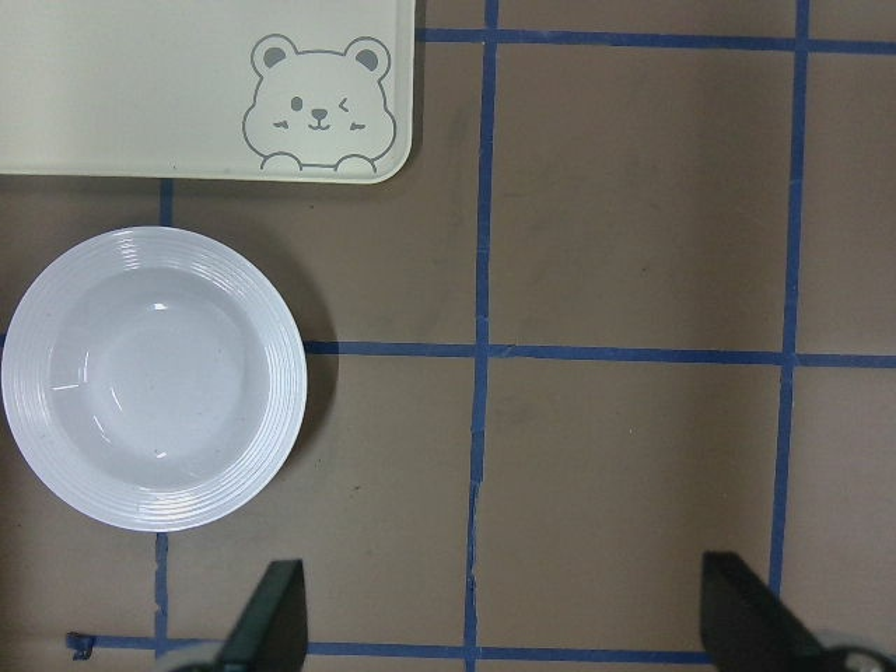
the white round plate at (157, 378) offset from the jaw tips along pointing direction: 34cm
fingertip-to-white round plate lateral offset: 24cm to the left
